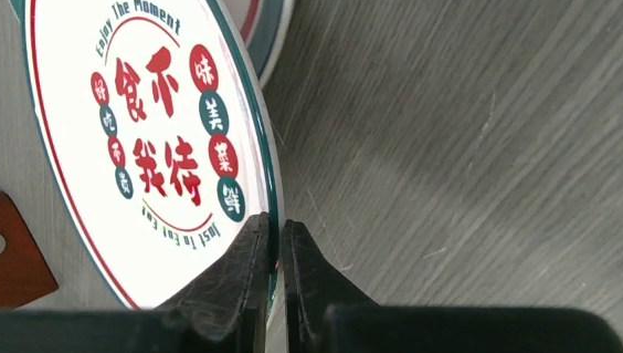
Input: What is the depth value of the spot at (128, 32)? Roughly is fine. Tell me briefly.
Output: It's 17 cm away.
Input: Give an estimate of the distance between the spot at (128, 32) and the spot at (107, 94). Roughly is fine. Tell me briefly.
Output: Around 4 cm.
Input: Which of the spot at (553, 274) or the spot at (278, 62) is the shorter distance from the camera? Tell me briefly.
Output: Pretty sure it's the spot at (553, 274).
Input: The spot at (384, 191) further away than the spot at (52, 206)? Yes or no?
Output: No
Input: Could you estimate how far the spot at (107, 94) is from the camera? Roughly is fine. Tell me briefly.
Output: Somewhere near 20 cm.
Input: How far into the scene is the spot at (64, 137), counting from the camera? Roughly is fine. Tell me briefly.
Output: Around 22 cm.
